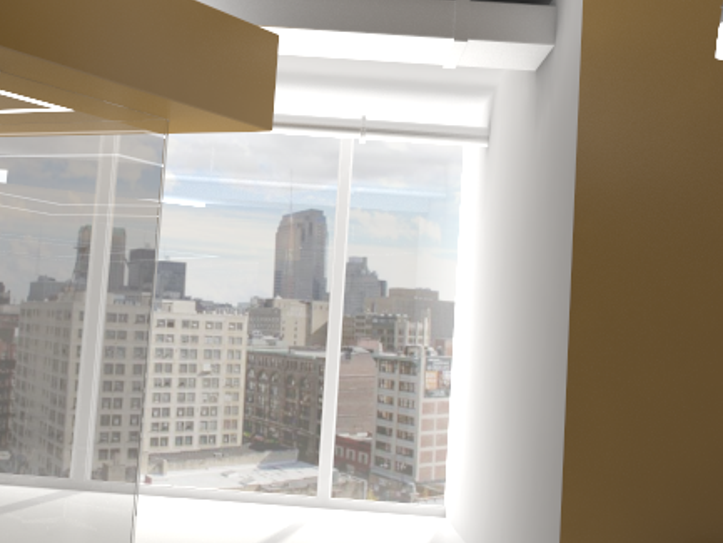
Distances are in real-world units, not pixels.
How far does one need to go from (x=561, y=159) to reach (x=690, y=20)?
1380 millimetres

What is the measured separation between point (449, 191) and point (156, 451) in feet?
15.2

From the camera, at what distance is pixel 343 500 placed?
17.5m

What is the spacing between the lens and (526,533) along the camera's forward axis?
10912 mm

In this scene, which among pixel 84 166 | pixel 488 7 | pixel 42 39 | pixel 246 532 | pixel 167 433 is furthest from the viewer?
pixel 167 433

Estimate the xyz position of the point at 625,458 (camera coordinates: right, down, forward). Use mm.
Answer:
(1614, 1136, 9324)

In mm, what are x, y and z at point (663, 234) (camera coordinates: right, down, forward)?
(1872, -235, 9311)

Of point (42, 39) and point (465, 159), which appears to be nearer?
point (42, 39)

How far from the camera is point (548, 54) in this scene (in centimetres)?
1114

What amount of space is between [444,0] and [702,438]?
12.2ft

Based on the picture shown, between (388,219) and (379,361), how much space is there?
5.49 feet

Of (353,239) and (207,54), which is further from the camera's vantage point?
(353,239)

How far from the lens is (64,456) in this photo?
934cm

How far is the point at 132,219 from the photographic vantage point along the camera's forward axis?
9.86m

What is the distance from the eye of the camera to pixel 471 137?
49.4ft

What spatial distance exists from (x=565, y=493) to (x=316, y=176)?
28.8 ft

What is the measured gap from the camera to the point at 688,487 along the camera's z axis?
9128 millimetres

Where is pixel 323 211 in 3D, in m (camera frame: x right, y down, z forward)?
(-0.46, -0.72, 17.67)

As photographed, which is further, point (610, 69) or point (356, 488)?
point (356, 488)

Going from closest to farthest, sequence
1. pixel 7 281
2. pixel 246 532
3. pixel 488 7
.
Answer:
pixel 7 281, pixel 488 7, pixel 246 532

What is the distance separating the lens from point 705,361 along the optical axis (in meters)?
9.13

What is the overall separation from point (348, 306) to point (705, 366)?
28.8 feet

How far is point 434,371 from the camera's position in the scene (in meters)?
17.6
